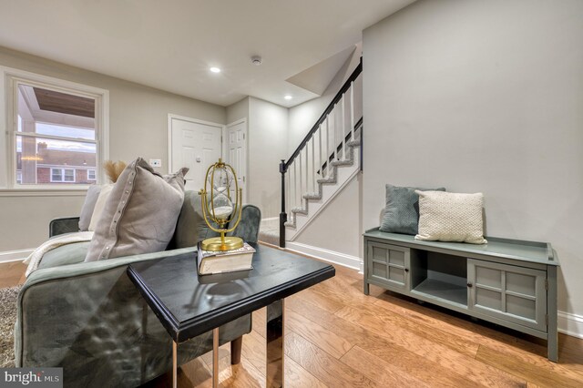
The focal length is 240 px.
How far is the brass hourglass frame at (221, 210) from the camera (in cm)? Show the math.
Edges: (220, 158), (221, 251)
True size ≈ 36.0 cm
Size in pixels = √((221 − 220)² + (251 − 158)²) = 93 px
Distance = focal length × true size ÷ size in pixels = 240 × 36.0 ÷ 93 = 92.9 cm
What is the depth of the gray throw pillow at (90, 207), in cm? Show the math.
Edges: (96, 184), (80, 230)
True size ≈ 39.5 cm
Size in pixels = √((96 − 80)² + (230 − 184)²) = 49 px
Distance = focal length × true size ÷ size in pixels = 240 × 39.5 ÷ 49 = 193.5 cm
